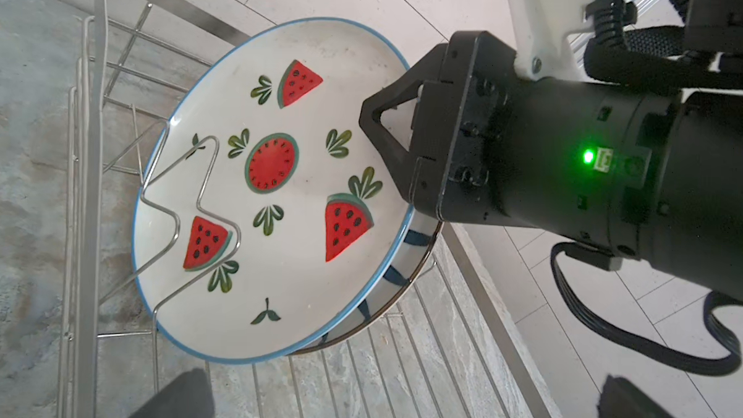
right shift needed to reach the dish rack near (430, 400)? True or false?
true

How far does the TCP still need to travel forward to reach the level of the dish rack near (430, 400)? Tell me briefly.
Estimated 0.204 meters.

